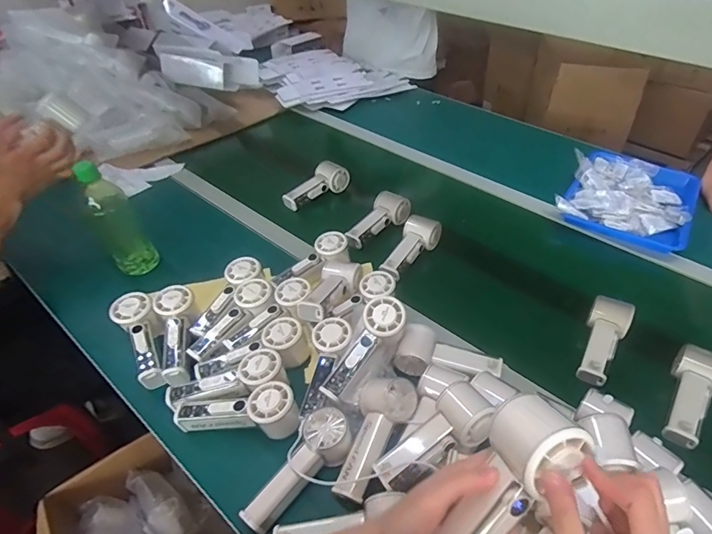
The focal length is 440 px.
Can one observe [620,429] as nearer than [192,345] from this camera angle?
Yes

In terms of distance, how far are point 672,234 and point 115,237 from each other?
106.8cm

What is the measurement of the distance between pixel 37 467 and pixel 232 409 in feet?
3.31

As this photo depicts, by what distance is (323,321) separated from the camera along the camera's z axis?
2.140 feet

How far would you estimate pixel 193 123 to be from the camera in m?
1.28

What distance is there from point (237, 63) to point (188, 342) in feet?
3.27

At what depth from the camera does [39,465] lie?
125.1 centimetres

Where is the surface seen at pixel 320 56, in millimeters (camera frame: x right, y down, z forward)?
(-104, -695, 1531)

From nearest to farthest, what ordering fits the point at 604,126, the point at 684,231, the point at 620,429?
the point at 620,429
the point at 684,231
the point at 604,126

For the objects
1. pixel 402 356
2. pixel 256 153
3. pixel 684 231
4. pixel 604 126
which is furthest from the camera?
pixel 604 126

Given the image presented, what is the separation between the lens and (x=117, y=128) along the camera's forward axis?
118.6 centimetres

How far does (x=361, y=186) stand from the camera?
177.8 cm

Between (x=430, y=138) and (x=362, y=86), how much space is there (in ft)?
0.87

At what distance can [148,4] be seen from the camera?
1.75 m

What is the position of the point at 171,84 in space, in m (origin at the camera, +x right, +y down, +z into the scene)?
(-0.491, -0.496, 1.315)

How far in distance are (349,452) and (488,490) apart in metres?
0.26

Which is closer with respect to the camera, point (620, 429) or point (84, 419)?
point (620, 429)

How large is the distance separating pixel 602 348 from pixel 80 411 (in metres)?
1.28

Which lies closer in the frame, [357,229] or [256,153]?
[357,229]

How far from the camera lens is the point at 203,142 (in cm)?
128.9

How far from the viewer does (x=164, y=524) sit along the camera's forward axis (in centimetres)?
87.4

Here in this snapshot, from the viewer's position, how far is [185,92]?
132.0cm

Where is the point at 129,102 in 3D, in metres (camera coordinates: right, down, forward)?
(-0.578, -0.424, 1.266)
